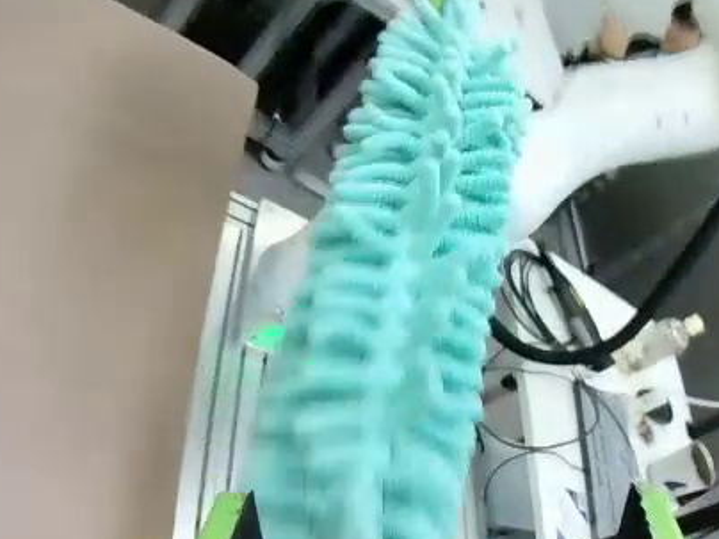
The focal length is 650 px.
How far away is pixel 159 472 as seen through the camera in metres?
0.479

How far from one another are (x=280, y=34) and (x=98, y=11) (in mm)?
1073

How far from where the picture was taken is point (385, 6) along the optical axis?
1689 mm

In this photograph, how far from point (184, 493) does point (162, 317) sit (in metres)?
0.197

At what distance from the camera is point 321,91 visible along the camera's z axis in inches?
81.50

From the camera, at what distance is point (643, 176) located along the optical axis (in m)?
2.811

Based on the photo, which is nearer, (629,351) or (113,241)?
(113,241)

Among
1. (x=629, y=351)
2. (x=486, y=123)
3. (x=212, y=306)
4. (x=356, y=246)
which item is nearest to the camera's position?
(x=356, y=246)

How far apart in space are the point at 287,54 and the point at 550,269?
1.312m

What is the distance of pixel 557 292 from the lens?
3.542 ft

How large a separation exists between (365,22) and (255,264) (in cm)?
133.9

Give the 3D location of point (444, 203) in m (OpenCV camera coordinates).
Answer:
(0.032, -0.025, 0.242)

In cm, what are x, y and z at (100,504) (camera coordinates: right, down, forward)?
(-19.6, 17.1, 43.4)

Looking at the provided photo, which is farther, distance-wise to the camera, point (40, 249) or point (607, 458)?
point (607, 458)

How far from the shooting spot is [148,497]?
46.1 cm

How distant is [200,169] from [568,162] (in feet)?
1.247

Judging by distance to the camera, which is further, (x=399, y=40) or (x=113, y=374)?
(x=113, y=374)

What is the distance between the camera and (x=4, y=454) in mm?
406

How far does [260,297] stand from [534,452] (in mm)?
422

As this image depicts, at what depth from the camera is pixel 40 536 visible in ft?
1.286

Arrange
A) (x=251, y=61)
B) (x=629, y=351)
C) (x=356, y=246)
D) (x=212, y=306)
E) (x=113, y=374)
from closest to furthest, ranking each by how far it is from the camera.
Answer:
(x=356, y=246) < (x=113, y=374) < (x=212, y=306) < (x=629, y=351) < (x=251, y=61)

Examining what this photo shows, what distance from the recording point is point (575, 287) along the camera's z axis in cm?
114.3

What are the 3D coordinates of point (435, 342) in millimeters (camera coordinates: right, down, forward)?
(26, 25, 217)
